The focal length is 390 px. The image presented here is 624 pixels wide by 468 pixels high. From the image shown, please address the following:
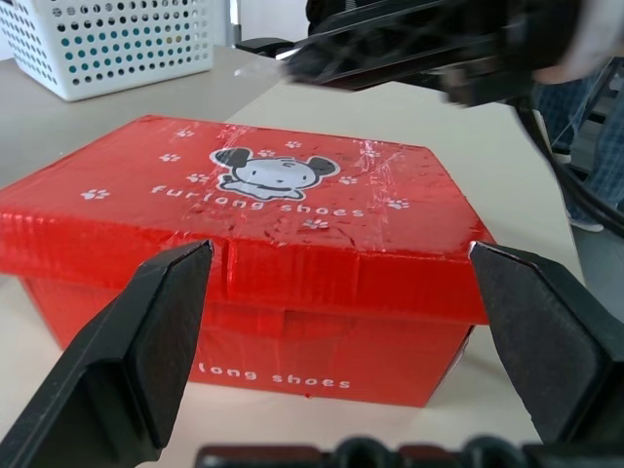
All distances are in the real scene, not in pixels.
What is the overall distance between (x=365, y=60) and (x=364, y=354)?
4.54 inches

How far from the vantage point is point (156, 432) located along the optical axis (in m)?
0.067

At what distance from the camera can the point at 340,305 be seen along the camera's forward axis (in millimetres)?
138

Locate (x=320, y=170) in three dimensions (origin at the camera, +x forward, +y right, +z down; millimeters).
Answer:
(193, 5, -33)

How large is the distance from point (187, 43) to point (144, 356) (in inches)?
20.12

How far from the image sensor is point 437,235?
0.140 metres

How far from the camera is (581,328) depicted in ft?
0.211

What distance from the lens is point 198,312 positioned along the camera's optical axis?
92 millimetres

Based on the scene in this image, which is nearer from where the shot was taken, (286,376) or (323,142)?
(286,376)

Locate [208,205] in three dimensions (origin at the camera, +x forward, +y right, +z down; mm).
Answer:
(149, -40, -12)

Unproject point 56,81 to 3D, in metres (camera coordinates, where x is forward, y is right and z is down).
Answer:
(0.417, -0.280, -0.171)

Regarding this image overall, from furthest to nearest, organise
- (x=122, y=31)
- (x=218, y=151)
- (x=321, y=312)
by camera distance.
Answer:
(x=122, y=31), (x=218, y=151), (x=321, y=312)

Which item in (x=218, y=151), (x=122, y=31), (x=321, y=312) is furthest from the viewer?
(x=122, y=31)

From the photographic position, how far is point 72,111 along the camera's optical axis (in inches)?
16.23

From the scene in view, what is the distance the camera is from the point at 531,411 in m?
0.075

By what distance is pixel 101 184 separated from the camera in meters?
0.159

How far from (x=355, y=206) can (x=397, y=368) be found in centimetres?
7.2

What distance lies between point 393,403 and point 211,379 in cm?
8.7

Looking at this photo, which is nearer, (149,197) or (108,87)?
(149,197)

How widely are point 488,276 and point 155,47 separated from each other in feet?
1.608

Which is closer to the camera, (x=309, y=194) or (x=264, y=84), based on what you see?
(x=309, y=194)

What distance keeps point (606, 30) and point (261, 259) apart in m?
0.137

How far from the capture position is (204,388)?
179 mm
